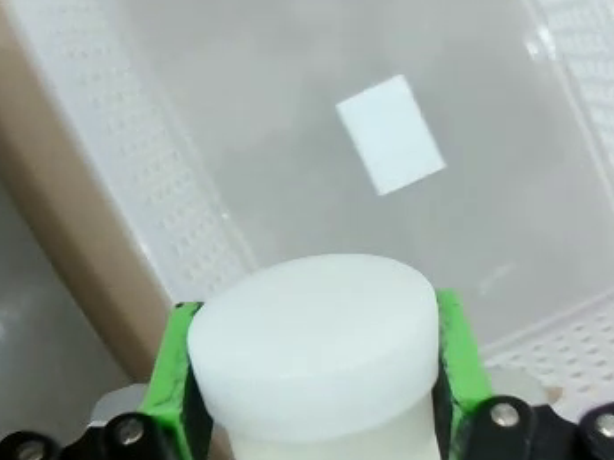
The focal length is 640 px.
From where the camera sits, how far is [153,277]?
346 mm

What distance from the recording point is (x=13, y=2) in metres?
0.23

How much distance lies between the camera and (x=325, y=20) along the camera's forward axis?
298 mm

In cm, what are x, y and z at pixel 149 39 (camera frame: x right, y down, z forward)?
(-8.0, -9.5, 30.9)

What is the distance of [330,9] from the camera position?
296 millimetres

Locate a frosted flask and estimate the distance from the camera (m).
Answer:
(311, 354), 0.119 m

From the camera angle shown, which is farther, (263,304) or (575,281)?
(575,281)

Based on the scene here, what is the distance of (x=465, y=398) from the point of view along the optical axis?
0.11 m

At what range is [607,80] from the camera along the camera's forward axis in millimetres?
257

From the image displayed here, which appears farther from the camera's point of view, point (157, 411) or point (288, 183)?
point (288, 183)

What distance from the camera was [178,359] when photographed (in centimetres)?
13.1

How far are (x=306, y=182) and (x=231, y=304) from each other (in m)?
0.18

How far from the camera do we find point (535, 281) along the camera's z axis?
32.2 centimetres

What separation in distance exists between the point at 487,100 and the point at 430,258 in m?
0.09

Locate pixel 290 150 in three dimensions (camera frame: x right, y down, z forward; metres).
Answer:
(-0.008, -0.039, 0.317)

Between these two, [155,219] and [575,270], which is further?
[575,270]

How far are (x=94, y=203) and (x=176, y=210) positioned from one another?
0.07 meters
